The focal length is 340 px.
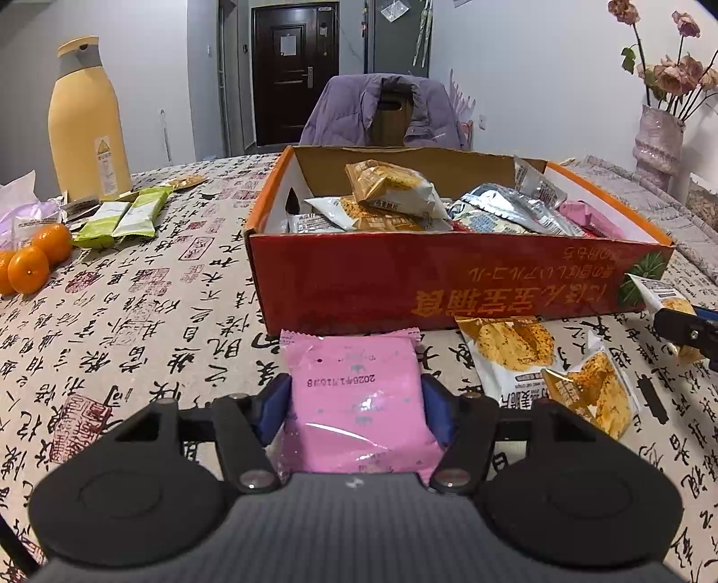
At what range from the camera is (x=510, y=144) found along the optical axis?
142.1cm

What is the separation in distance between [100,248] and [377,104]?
1.024 m

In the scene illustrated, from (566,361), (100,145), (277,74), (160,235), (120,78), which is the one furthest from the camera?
(277,74)

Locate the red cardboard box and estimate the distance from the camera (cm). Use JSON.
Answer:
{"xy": [404, 287], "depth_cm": 18.1}

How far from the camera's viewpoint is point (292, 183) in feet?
0.952

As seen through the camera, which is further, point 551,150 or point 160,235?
point 551,150

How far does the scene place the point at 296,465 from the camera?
116 mm

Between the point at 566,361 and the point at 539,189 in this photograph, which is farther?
the point at 539,189

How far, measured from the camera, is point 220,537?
41mm

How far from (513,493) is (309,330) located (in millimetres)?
159

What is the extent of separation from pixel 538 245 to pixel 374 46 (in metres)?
3.047

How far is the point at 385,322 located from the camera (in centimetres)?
19.8

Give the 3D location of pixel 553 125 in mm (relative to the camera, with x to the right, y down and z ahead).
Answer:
(800, -703, 1056)

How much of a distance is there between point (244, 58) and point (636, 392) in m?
4.721

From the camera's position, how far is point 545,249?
6.76 inches

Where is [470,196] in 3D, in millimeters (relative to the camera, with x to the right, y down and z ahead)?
(102, -92, 277)

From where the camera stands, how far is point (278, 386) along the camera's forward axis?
0.417 feet

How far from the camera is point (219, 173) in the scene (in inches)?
20.21
